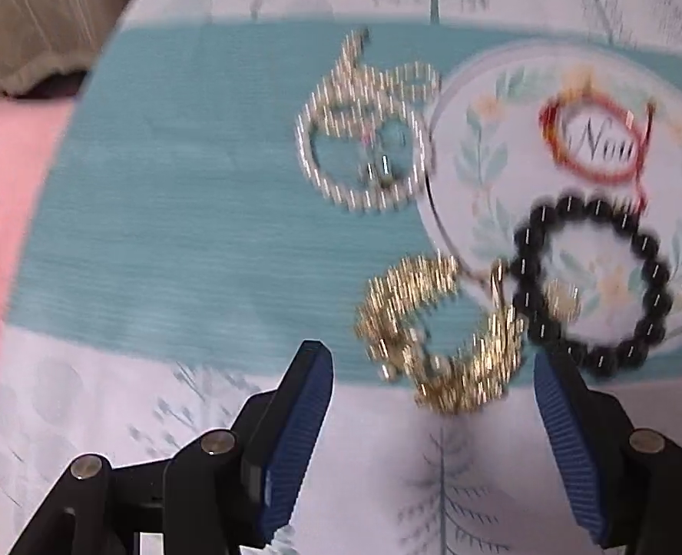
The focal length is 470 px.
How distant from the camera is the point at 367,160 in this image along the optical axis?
23.9cm

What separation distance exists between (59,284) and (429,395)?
205 mm

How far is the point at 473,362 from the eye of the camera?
0.645ft

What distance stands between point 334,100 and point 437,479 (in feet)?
0.66

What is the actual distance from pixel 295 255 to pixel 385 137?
80 millimetres

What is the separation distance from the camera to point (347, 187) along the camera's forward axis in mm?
235

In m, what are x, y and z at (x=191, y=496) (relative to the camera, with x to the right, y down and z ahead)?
(-0.026, 0.037, 0.070)

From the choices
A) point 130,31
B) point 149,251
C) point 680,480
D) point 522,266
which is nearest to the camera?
point 680,480

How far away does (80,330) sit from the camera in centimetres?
22.3

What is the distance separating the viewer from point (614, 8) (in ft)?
0.89

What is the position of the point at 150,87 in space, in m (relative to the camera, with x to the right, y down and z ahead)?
(-0.131, -0.119, 0.277)

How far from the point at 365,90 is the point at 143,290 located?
164mm

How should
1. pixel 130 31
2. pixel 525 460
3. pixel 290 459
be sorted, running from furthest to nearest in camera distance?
pixel 130 31
pixel 525 460
pixel 290 459

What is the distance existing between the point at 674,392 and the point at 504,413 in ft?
0.28

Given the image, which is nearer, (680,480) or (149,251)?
(680,480)

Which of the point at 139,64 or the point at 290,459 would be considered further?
the point at 139,64

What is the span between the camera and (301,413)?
0.10 meters

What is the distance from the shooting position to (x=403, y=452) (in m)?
0.19

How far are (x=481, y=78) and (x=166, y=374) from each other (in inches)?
9.33

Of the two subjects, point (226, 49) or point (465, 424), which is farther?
point (226, 49)

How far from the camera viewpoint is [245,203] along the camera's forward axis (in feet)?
0.78

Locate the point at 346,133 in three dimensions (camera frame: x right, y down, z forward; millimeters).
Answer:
(2, -77, 245)

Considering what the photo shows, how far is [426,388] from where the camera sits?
0.640 feet
